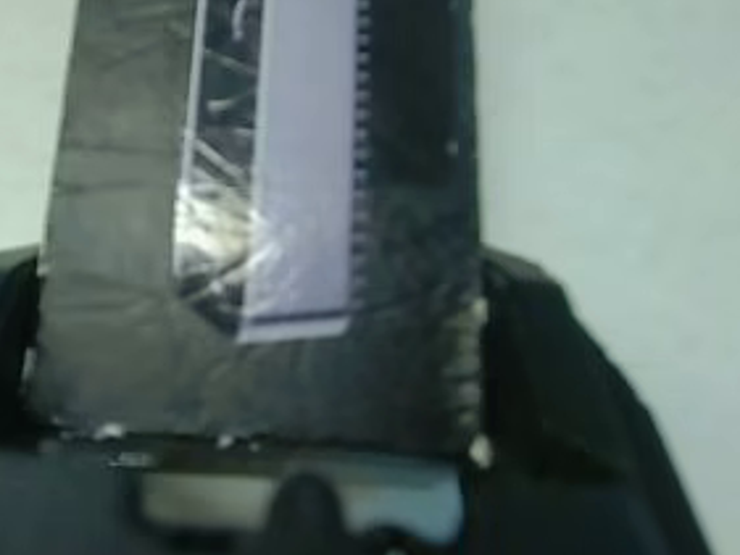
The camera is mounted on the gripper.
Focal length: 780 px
Prompt: Depth reading at pixel column 185, row 103? Measure in m. Roughly is fine.
Response: 0.10m

Prompt: From this vantage point, how far off is pixel column 398, row 432? Measure in m. Roughly is fine.
Response: 0.09m

Prompt: What is the true 3D distance from pixel column 612, row 106 to pixel column 185, row 103? Measure in m. Roughly is fine.
Response: 0.10m

